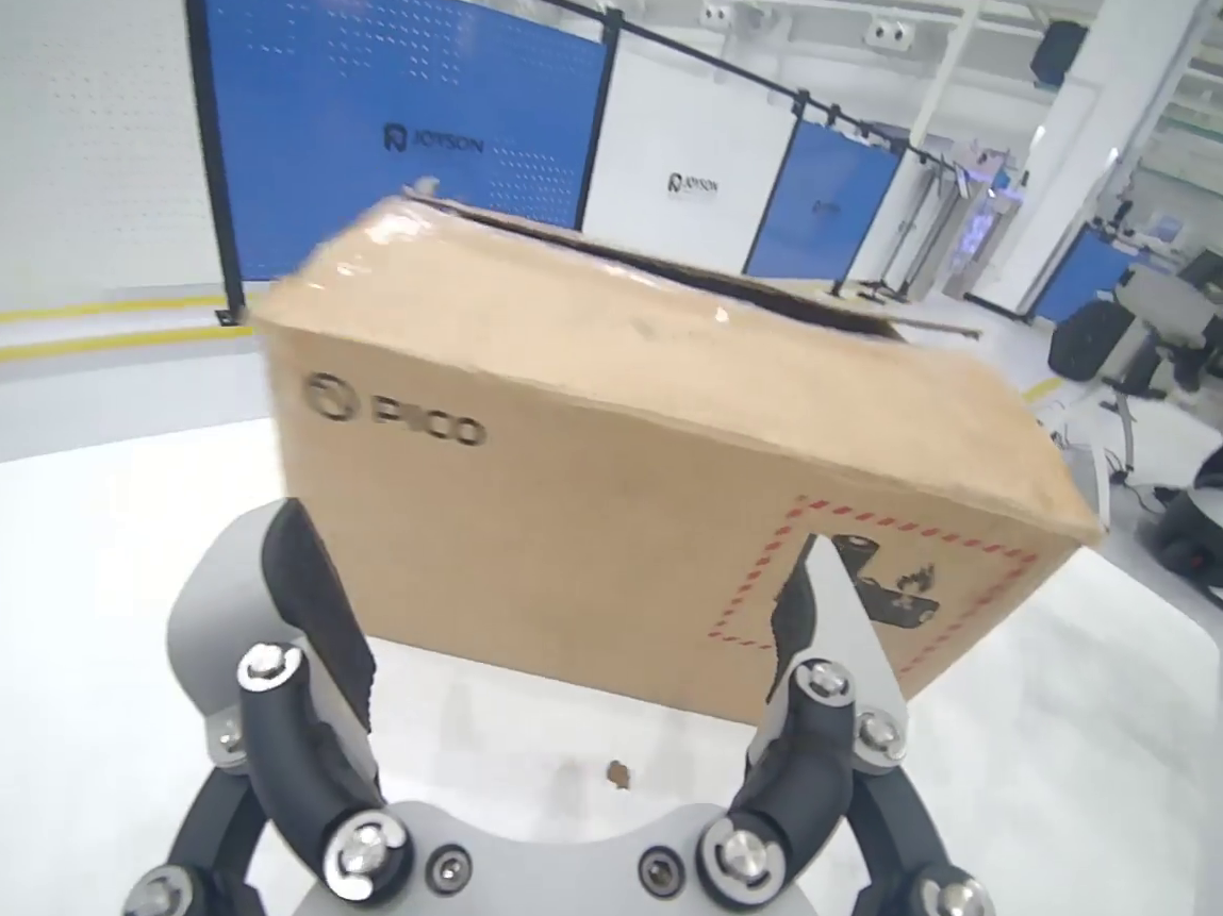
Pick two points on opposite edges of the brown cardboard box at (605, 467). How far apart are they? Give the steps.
Real span: about 28.8 cm
Edge pixels: (271, 383), (1042, 578)
Span in pixels = sqrt((1042 - 271)^2 + (578 - 383)^2) = 795 px
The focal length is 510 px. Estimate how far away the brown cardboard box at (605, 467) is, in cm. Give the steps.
Distance = focal length * real span / span in pixels = 510 * 28.8 / 795 = 18.5 cm
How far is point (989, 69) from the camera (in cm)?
471.0
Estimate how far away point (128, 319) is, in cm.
161.5
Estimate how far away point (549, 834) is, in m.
0.209
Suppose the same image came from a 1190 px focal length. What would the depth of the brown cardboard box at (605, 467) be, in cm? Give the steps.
Distance = focal length * real span / span in pixels = 1190 * 28.8 / 795 = 43.1 cm
